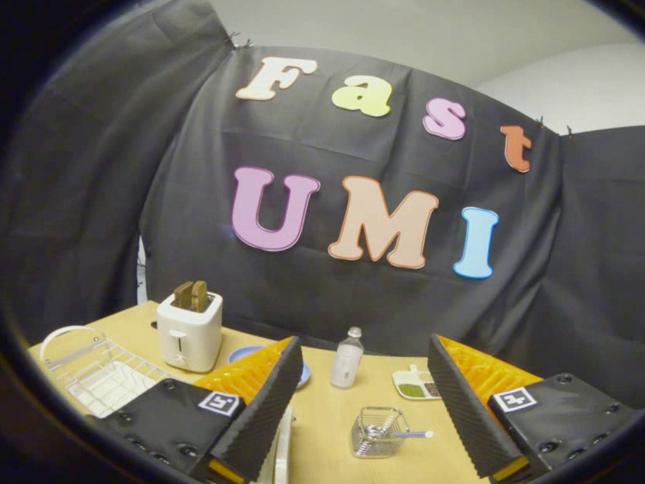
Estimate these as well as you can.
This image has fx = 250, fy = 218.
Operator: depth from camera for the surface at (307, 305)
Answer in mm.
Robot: About 870 millimetres.
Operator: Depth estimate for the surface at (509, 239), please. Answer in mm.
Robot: About 845 millimetres.
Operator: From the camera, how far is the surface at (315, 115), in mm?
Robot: About 903 millimetres.
